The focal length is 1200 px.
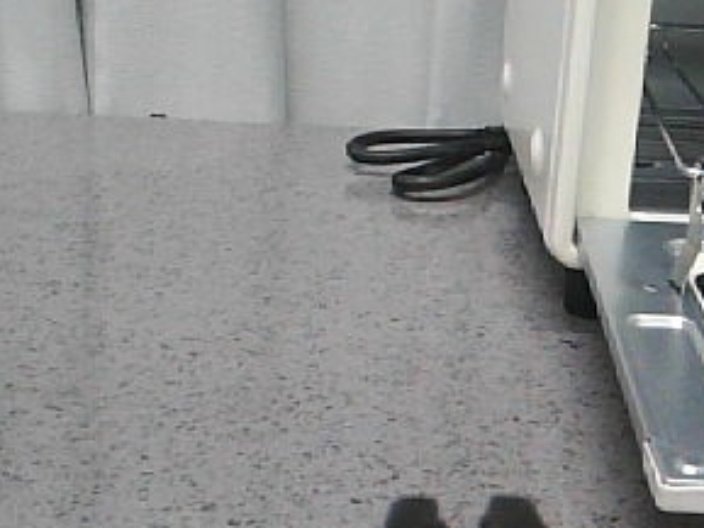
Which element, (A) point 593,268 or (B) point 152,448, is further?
(A) point 593,268

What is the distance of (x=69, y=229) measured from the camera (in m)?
0.497

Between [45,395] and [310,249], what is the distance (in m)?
0.146

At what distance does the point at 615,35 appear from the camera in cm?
37.6

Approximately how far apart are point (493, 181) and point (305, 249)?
13.3cm

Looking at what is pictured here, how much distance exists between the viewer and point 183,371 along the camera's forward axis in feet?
1.253

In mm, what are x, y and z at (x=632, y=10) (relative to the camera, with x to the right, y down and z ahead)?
(89, -80, 373)

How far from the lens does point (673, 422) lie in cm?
28.2

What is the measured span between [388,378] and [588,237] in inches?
3.15

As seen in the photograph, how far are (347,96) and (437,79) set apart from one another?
52mm

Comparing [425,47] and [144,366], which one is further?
[425,47]

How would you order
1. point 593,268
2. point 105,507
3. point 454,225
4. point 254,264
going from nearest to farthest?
point 105,507, point 593,268, point 254,264, point 454,225

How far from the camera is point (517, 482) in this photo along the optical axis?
0.323 meters

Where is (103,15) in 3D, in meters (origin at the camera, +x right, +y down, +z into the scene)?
(-0.130, -0.131, 0.647)

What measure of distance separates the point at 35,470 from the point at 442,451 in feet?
0.355

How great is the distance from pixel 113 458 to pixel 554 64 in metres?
0.195

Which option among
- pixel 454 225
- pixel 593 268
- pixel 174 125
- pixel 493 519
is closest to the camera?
pixel 493 519

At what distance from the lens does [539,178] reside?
430 millimetres

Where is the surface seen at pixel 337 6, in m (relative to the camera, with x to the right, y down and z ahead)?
(-0.008, -0.140, 0.652)

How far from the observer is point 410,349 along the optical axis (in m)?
0.400

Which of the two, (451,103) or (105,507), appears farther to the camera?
(451,103)

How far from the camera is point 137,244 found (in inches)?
19.09

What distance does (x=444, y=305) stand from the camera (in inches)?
17.15
